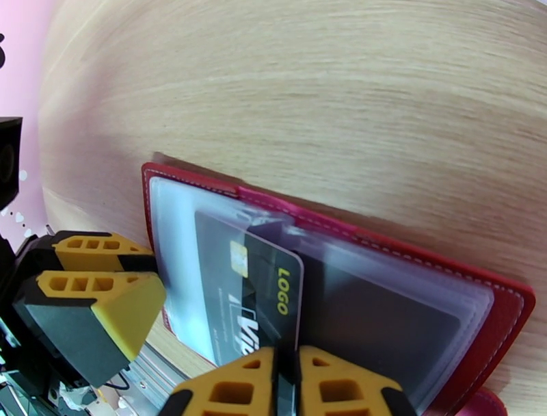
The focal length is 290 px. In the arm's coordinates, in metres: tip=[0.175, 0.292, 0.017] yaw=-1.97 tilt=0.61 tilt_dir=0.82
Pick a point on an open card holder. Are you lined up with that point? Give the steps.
Open card holder: at (411, 254)
Where the gripper would land if it went straight down: (290, 357)
Gap right in the picture ≈ 0.032 m
Gap up in the picture ≈ 0.043 m
Picture right, in the arm's axes = (cos(yaw), sin(yaw)) = (cos(-1.97), sin(-1.97)) = (-0.389, -0.921)
Picture up, in the arm's axes = (-sin(yaw), cos(yaw)) = (0.921, -0.389)
Move = gap right * picture right + gap up * picture up = 0.032 * (-0.389, -0.921) + 0.043 * (0.921, -0.389) = (0.027, -0.046) m
Target = tip + move = (0.175, 0.292) + (0.027, -0.046) = (0.202, 0.246) m
Length of the move = sqrt(0.027^2 + (-0.046)^2) = 0.053 m
Lined up (within 0.02 m)? 0.053 >= 0.02, so no
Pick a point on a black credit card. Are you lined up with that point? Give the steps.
Black credit card: at (253, 293)
Where the gripper would land if it went straight down: (290, 357)
Gap right in the picture ≈ -0.017 m
Gap up in the picture ≈ 0.019 m
Picture right, in the arm's axes = (cos(yaw), sin(yaw)) = (cos(-1.97), sin(-1.97)) = (-0.389, -0.921)
Picture up, in the arm's axes = (-sin(yaw), cos(yaw)) = (0.921, -0.389)
Move = gap right * picture right + gap up * picture up = -0.017 * (-0.389, -0.921) + 0.019 * (0.921, -0.389) = (0.024, 0.008) m
Target = tip + move = (0.175, 0.292) + (0.024, 0.008) = (0.199, 0.300) m
Length of the move = sqrt(0.024^2 + 0.008^2) = 0.025 m
Lined up (within 0.02 m)? 0.025 >= 0.02, so no
